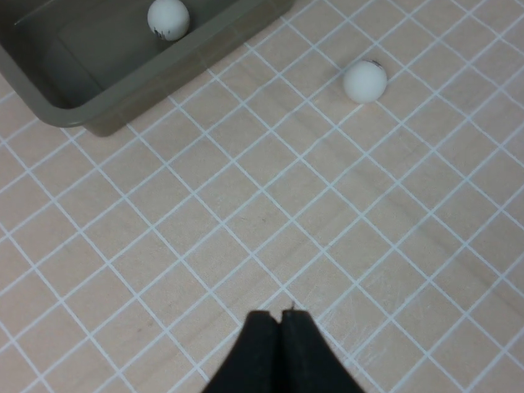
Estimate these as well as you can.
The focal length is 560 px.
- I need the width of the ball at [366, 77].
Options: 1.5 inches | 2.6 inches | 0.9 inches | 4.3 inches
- 1.5 inches
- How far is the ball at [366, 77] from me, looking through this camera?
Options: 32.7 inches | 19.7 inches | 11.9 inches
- 19.7 inches
